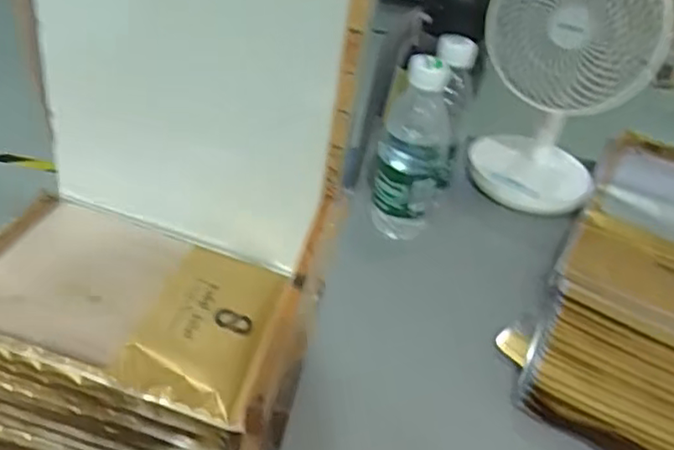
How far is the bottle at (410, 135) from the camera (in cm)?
59.6
